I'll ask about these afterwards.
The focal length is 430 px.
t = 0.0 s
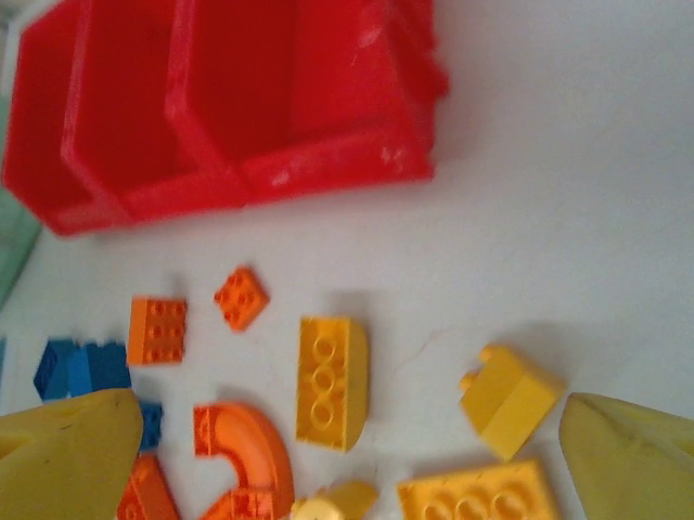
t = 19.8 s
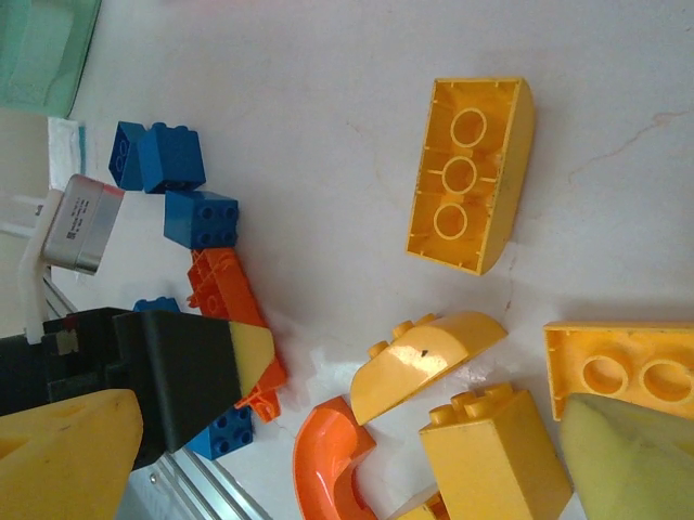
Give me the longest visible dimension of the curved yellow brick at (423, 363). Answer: approximately 0.064 metres
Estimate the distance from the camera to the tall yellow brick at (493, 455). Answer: approximately 0.136 metres
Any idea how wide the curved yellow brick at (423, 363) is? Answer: approximately 0.021 metres
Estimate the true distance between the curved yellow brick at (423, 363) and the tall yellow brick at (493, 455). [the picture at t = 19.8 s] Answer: approximately 0.036 metres
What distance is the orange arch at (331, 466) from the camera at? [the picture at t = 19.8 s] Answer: approximately 0.216 metres
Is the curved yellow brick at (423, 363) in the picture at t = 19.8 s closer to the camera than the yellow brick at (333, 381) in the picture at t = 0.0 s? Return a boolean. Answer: true
